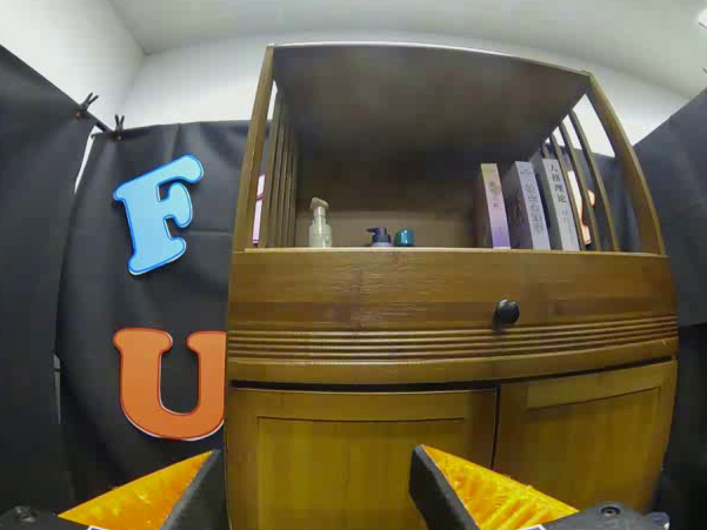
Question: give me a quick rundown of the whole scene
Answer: A wooden cabinet with an open shelf, a drawer and lower doors stands in front of black curtains. The shelf holds a pump bottle, a couple of small dark and teal items, and some upright books on the right. A blue F and an orange U hang on the curtain to the left, and two orange-padded gripper fingers show at the bottom.

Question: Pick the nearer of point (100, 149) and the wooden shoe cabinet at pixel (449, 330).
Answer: the wooden shoe cabinet at pixel (449, 330)

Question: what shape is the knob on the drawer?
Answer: round

